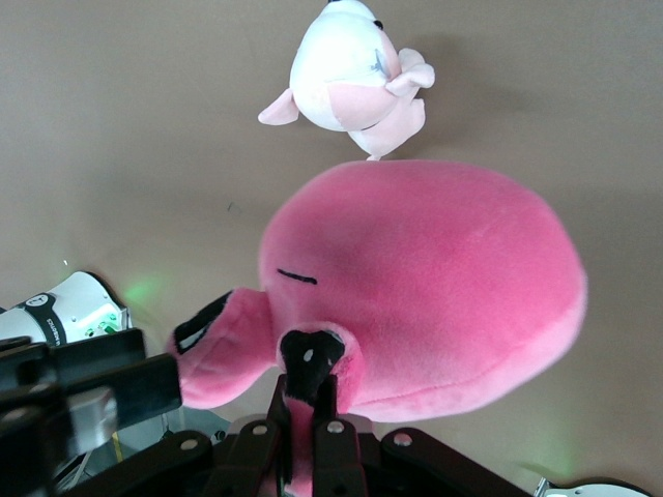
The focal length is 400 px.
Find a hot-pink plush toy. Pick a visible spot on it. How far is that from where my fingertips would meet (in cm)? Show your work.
Where the fingertips would meet: at (307, 396), depth ≈ 16.4 cm
Hot-pink plush toy: at (425, 282), depth ≈ 19.1 cm
Ahead = object depth − fingertip depth = 19.1 − 16.4 = 2.7 cm
Right of the fingertips ≈ 5.4 cm
Down from the fingertips ≈ -4.5 cm
Straight-line distance = √(ahead² + right² + down²) = √(2.7² + 5.4² + (-4.5)²) = 7.5 cm
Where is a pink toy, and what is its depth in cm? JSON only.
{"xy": [353, 87], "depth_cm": 34.4}
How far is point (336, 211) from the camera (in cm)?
20.8
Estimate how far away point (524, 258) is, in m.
0.198
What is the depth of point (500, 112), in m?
0.447
